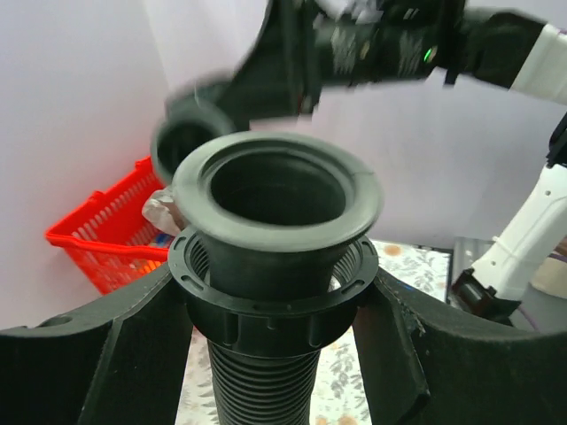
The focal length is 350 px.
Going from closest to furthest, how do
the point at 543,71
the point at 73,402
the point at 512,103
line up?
the point at 73,402
the point at 543,71
the point at 512,103

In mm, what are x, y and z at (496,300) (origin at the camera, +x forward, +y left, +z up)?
(497, -318, -123)

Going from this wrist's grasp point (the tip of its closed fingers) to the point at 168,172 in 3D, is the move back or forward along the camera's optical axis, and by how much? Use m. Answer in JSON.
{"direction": "forward", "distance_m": 0.074}

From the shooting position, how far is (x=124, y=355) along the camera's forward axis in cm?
7.6

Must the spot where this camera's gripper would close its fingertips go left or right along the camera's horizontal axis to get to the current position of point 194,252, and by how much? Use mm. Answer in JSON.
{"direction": "left", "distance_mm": 27}

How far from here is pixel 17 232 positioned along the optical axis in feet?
2.106

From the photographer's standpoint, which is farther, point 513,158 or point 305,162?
point 513,158

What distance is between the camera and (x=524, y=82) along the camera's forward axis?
0.309m

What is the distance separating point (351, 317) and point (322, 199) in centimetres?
3.9

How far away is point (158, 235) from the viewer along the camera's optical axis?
884 mm

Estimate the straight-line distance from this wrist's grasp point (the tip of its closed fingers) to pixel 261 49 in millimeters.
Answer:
180

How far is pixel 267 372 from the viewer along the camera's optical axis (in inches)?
4.56

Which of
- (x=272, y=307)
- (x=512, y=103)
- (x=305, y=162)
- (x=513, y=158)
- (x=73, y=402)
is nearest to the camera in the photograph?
(x=73, y=402)

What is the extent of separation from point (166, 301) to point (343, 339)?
0.600m

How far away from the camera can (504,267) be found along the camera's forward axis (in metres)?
0.485

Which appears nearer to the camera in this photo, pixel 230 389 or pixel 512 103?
pixel 230 389

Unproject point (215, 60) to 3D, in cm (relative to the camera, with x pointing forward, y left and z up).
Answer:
(82.1, 14.4, 36.8)

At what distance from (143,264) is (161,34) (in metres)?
0.577

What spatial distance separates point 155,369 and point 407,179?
0.787 m

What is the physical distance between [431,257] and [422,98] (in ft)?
1.153

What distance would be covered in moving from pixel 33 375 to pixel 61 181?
30.51 inches

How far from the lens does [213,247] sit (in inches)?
3.61

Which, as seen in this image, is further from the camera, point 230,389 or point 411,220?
point 411,220

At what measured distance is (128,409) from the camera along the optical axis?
0.079 meters

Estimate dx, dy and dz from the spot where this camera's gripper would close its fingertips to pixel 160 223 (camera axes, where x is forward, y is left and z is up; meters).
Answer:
(0.675, 0.274, -0.001)

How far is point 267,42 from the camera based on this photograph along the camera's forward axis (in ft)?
0.842

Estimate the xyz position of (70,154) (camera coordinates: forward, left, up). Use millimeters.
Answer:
(714, 427, 127)
